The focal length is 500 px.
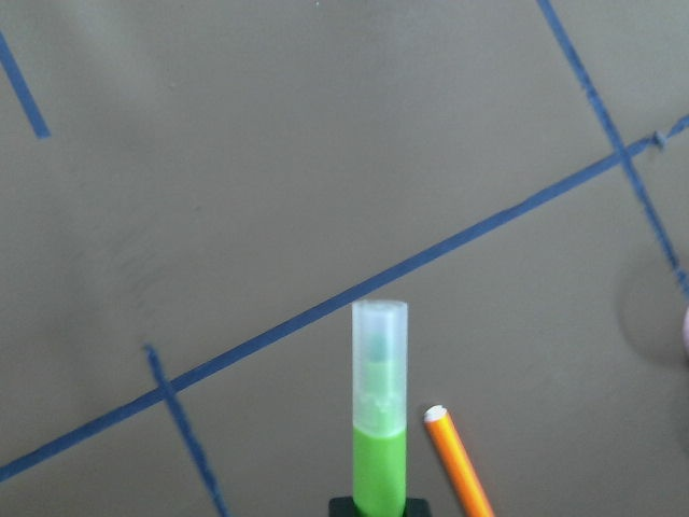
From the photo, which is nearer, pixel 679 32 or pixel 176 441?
pixel 176 441

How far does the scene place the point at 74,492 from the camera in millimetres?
360

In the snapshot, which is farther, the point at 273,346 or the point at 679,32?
the point at 679,32

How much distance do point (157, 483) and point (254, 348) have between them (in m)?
0.119

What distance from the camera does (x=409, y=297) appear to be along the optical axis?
389 mm

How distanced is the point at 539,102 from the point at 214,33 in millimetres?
263

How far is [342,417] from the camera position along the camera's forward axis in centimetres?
37.9

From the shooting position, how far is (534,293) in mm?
397

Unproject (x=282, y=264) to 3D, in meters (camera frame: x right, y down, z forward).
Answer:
(-0.048, 0.002, 0.381)

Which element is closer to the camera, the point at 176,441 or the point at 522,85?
the point at 176,441

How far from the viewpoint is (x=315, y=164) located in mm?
387

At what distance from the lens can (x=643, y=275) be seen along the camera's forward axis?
0.406 metres

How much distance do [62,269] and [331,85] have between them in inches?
9.61

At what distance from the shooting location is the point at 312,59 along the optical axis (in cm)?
39.1

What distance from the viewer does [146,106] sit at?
0.378 metres

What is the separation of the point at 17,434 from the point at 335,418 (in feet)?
0.752

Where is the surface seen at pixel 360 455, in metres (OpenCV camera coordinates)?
(0.004, 0.056, 0.146)

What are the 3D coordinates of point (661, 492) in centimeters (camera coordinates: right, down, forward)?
(25.3, 18.5, 39.8)

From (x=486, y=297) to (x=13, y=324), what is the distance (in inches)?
13.91

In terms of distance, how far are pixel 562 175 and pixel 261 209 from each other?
243 millimetres

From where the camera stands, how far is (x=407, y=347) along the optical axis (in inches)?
15.27
